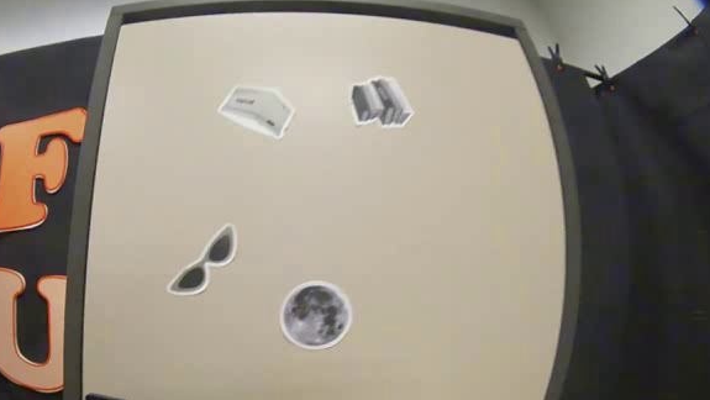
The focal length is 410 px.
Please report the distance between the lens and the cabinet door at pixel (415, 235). about 11.9 inches
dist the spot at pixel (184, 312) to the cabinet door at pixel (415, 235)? about 7.4 inches
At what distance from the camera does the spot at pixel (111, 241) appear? about 10.1 inches
